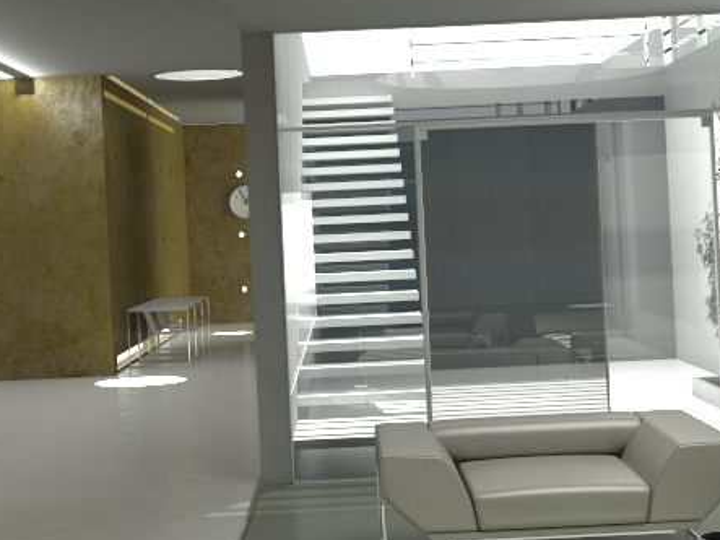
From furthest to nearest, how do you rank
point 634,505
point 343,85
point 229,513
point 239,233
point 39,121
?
point 239,233 → point 39,121 → point 343,85 → point 229,513 → point 634,505

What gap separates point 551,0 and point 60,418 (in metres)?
6.29

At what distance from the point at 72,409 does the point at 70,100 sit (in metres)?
4.21

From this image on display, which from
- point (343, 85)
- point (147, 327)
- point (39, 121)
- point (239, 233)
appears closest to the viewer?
point (343, 85)

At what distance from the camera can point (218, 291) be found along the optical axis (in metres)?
23.7

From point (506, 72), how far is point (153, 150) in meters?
11.9

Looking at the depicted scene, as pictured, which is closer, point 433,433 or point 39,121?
point 433,433

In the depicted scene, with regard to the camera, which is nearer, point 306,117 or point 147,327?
point 306,117

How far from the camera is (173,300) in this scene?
1904cm

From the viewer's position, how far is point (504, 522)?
19.4 ft

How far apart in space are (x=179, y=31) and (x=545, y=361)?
5.52 meters

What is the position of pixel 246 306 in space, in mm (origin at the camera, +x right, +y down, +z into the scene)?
(-1872, 596, 23747)

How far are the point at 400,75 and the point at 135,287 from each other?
9635 mm

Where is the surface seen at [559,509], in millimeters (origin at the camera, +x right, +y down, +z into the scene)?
(812, 972, 5905)

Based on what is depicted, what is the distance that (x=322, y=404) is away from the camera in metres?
8.66

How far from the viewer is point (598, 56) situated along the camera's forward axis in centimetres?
862

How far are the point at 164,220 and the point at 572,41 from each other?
12.9 meters

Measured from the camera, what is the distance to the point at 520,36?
8.61 metres

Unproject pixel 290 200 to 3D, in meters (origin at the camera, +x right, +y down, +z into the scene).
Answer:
(-0.42, -0.42, 8.63)

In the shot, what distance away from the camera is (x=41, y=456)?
10.2 metres

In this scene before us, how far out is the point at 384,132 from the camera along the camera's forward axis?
28.3 feet

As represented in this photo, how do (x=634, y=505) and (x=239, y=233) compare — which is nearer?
(x=634, y=505)

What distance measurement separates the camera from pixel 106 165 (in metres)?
15.8
